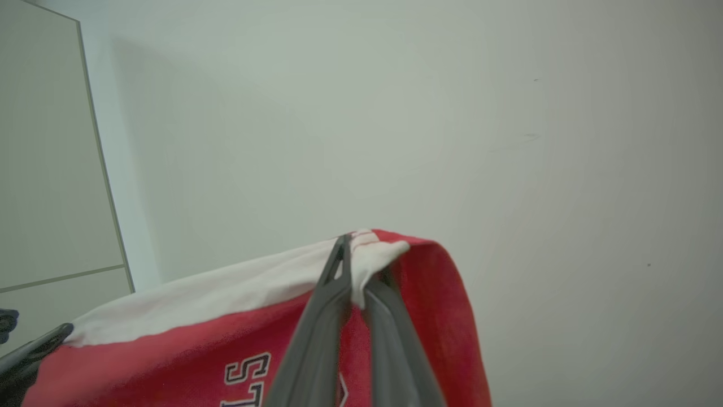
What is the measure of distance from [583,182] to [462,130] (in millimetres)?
236

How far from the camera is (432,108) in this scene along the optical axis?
1.813ft

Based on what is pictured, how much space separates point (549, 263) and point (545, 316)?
0.108 metres

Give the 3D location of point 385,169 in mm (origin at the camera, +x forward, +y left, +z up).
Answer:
(596, -53, 71)

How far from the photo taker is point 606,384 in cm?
50.8

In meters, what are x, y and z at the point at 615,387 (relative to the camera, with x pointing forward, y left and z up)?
(0.502, -0.488, -0.354)

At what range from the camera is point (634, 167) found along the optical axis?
473 mm

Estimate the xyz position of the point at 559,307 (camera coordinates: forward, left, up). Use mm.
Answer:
(527, -384, -203)

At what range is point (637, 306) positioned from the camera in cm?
48.2

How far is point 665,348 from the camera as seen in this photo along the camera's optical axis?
1.530 ft

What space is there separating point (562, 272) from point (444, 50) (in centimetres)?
48.4

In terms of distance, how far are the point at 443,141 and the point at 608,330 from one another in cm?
47.4

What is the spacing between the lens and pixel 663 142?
0.451 m

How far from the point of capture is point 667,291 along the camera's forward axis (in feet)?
1.512

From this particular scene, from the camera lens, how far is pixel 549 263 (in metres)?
0.525

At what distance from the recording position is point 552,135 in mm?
502

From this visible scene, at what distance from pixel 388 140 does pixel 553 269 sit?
0.408 metres

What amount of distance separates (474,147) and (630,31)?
32.1cm
